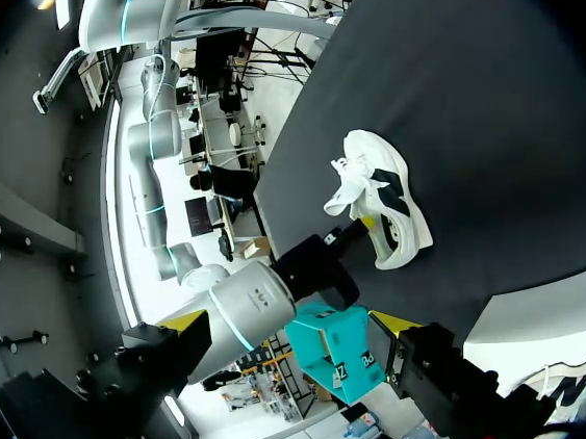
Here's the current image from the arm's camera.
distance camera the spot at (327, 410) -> From where the picture was taken, the spot at (327, 410) is about 2.41 m away.
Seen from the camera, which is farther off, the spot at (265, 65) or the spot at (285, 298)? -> Of the spot at (265, 65) and the spot at (285, 298), the one with the larger depth is the spot at (265, 65).
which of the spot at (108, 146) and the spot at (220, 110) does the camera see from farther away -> Looking at the spot at (108, 146) and the spot at (220, 110), the one further back is the spot at (220, 110).
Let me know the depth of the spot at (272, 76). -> The spot at (272, 76) is at a depth of 2.30 m.
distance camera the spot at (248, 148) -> The picture puts the spot at (248, 148) at a depth of 3.39 m.
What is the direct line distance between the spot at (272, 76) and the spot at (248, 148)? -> The segment joining the spot at (272, 76) and the spot at (248, 148) has a length of 1.34 m.
